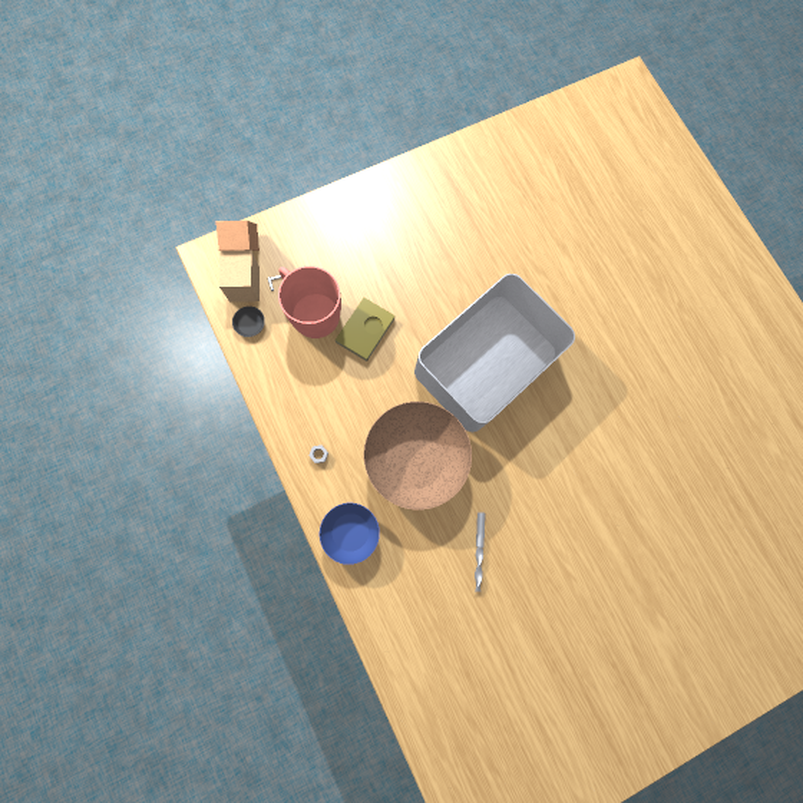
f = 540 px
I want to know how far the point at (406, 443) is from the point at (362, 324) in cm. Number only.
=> 21
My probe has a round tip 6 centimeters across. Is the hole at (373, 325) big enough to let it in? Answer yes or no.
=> No
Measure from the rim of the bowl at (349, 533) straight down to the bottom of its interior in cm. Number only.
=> 3
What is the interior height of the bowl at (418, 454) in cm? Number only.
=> 6
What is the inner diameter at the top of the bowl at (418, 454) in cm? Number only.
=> 16
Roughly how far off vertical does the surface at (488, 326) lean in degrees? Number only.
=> 90
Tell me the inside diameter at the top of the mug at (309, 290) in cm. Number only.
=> 9
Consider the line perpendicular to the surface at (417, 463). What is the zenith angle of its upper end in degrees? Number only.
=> 0
